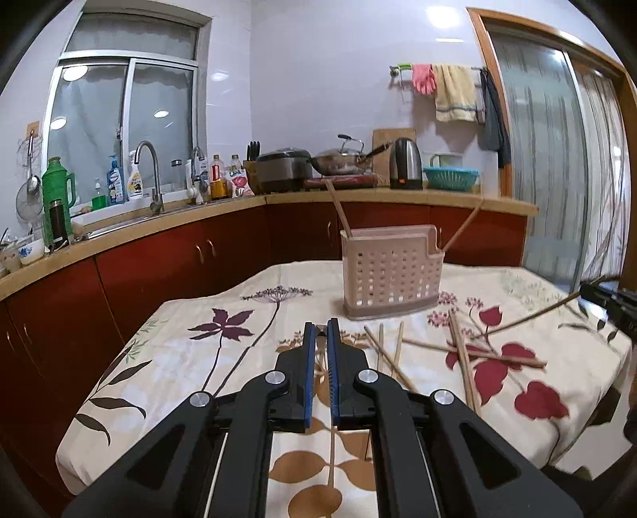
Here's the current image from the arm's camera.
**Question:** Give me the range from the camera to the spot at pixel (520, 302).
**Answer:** 39.7 cm

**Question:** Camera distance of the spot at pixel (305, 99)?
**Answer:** 137.3 cm

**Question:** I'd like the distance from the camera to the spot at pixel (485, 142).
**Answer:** 92.2 cm

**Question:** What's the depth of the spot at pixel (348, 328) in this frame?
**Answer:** 39.8 cm

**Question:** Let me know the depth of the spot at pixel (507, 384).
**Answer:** 22.3 cm

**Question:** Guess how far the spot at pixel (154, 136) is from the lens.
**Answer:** 110.7 cm

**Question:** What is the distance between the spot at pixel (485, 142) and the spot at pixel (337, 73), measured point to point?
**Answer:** 99.9 cm

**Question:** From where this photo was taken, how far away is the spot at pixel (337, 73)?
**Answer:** 121.1 cm

